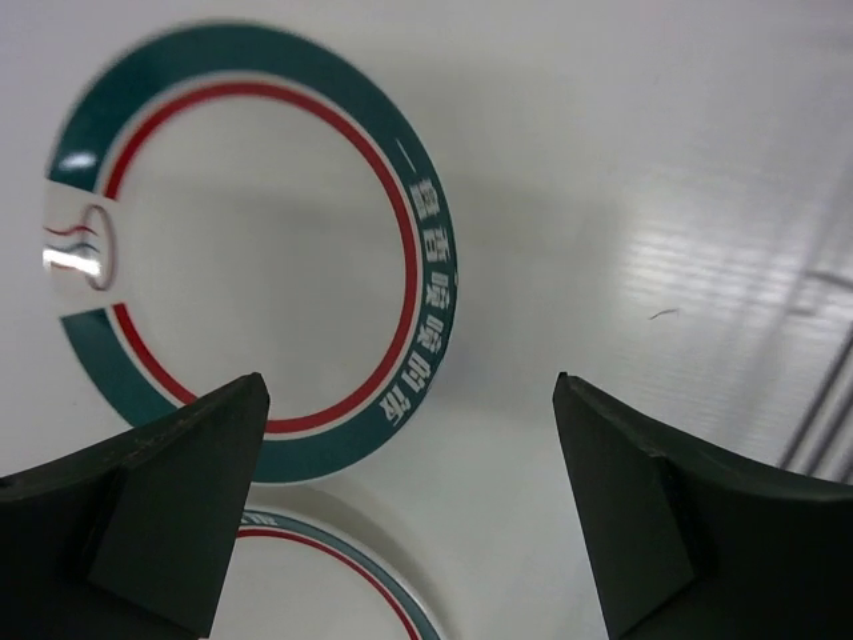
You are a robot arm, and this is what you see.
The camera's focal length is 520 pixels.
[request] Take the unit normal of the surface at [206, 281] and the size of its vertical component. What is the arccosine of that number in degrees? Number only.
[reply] 1
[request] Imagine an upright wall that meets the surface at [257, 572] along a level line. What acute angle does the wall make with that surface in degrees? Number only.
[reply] 87
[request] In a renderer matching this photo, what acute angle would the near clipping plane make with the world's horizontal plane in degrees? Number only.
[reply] 19
